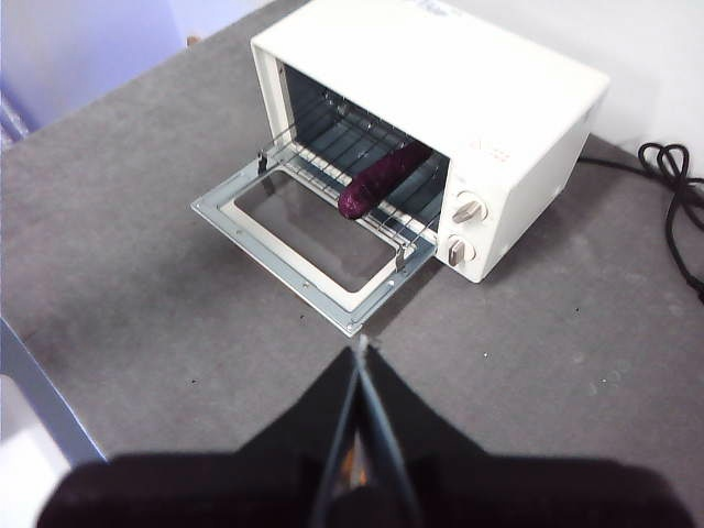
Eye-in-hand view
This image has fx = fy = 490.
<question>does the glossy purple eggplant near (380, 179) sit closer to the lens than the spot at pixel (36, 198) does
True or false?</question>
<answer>true</answer>
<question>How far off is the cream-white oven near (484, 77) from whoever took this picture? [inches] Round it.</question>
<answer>21 in</answer>
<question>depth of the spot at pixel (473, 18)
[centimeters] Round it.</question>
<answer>59 cm</answer>
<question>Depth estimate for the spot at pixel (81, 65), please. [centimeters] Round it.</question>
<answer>139 cm</answer>
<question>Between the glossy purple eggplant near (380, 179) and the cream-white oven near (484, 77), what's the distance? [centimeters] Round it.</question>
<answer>16 cm</answer>
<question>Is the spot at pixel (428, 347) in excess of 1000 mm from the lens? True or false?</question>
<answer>false</answer>
